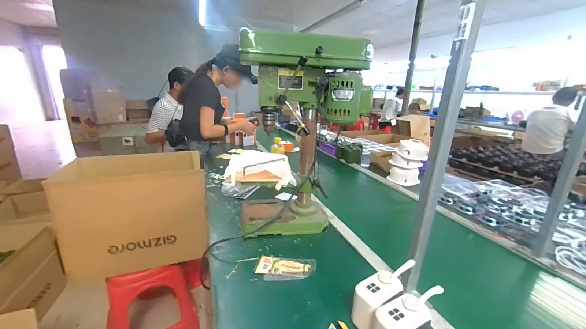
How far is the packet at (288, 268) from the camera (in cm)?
61.6
